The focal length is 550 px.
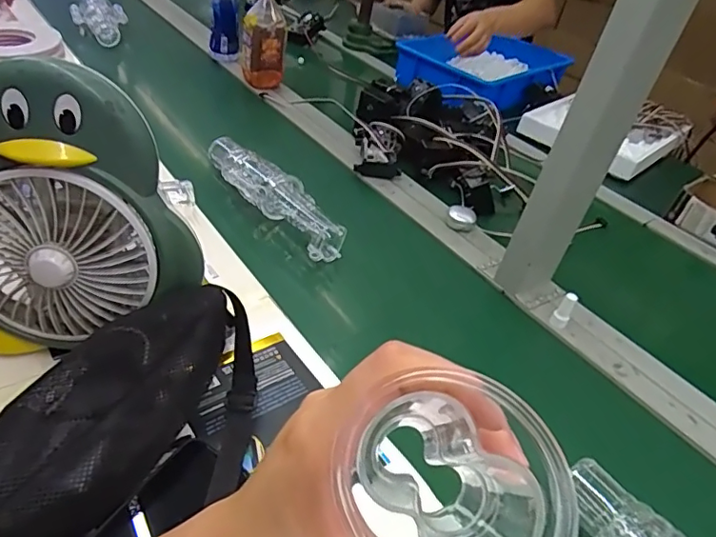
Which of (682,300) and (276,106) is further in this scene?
(682,300)

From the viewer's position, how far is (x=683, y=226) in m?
0.98

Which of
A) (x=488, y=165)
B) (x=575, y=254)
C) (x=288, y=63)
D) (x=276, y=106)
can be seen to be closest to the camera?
(x=488, y=165)

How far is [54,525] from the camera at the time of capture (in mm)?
388

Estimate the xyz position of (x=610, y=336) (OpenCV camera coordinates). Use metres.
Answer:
(0.322, 0.087, 0.744)

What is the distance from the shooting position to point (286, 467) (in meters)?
0.19

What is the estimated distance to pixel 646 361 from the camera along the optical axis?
2.360ft

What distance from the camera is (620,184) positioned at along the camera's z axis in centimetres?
112.4

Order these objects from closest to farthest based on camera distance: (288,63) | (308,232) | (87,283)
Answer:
(87,283)
(308,232)
(288,63)

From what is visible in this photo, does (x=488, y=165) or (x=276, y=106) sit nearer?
(x=488, y=165)

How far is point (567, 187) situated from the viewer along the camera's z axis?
67.4cm

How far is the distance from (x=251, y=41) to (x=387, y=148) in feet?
1.29

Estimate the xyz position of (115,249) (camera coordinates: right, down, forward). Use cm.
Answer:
(-22.0, -1.7, 47.5)

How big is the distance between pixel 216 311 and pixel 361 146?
22.03 inches

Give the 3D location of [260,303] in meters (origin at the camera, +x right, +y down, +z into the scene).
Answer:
(-0.121, 0.042, 0.663)

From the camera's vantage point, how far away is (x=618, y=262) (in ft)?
4.76

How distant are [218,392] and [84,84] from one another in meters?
0.32

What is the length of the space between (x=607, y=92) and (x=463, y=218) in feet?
1.01

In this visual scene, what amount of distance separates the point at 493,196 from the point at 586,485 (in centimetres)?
52.1

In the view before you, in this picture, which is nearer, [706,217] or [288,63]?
[706,217]

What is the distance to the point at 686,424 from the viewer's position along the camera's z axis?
65.9cm

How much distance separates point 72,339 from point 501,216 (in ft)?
2.28

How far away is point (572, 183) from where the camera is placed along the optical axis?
2.207 ft
